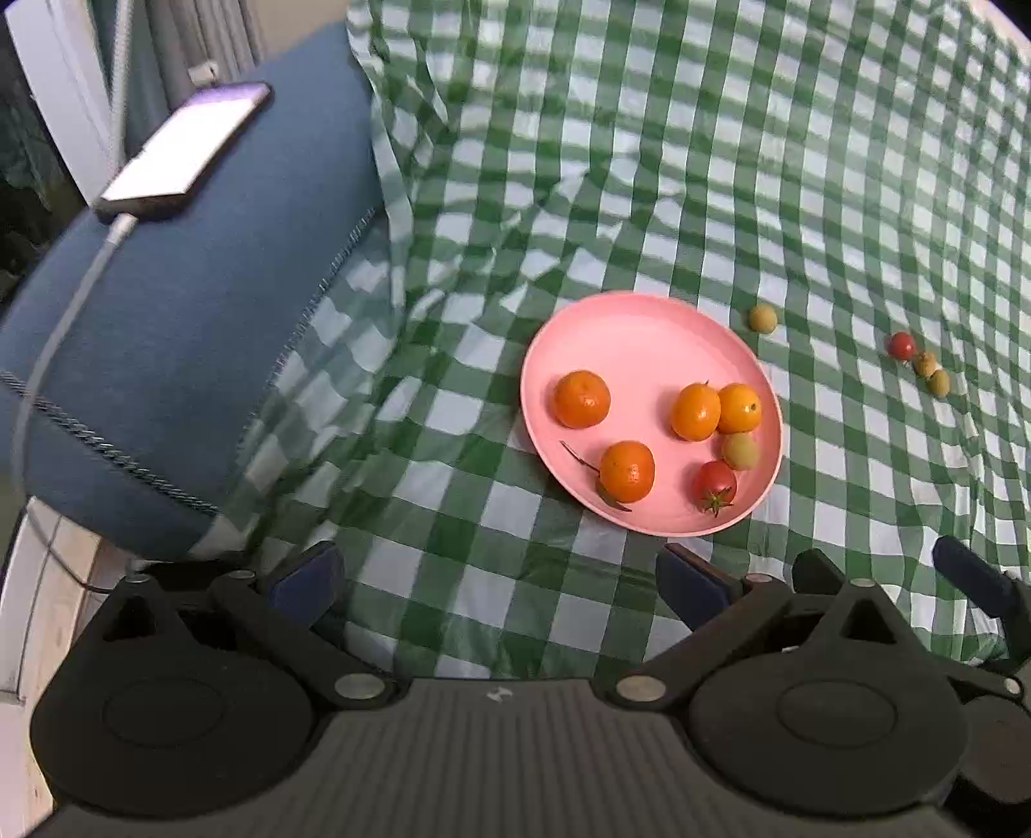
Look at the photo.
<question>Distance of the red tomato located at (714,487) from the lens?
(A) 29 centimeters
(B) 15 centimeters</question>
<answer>(A)</answer>
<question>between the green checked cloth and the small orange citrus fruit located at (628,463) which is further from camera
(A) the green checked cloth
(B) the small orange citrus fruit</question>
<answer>(A)</answer>
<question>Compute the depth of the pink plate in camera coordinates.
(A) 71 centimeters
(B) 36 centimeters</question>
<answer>(B)</answer>
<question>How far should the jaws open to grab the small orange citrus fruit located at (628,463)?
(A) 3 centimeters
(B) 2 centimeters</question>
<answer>(A)</answer>
